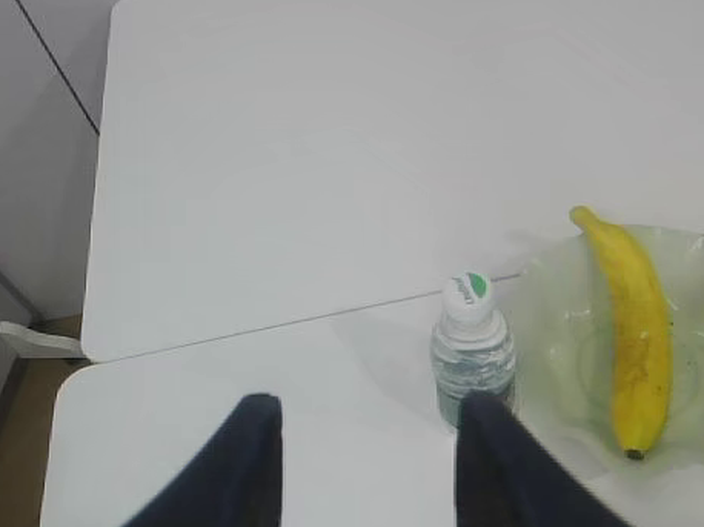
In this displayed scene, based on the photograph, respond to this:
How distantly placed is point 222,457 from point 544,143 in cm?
73.4

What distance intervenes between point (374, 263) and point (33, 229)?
37.33 inches

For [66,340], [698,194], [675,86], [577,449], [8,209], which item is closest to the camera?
[577,449]

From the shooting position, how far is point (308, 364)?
671 millimetres

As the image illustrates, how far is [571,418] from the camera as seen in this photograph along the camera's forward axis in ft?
1.96

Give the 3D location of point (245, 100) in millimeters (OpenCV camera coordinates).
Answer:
(-129, -196, 907)

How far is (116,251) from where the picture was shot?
2.611 feet

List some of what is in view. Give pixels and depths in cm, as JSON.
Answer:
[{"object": "bottle", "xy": [472, 352], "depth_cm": 50.7}]

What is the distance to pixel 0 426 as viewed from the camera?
1488 mm

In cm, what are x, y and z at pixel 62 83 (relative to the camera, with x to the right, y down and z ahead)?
(-45.1, -28.0, 118.2)

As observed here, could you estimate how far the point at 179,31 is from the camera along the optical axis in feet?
3.35

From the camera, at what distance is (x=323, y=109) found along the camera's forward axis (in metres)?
0.87

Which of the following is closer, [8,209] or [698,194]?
[698,194]

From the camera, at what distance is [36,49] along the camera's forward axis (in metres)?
1.13

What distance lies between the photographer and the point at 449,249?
0.72 m

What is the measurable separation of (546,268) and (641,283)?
0.08 meters

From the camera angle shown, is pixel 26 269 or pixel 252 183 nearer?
pixel 252 183

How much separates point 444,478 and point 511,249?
0.23 m
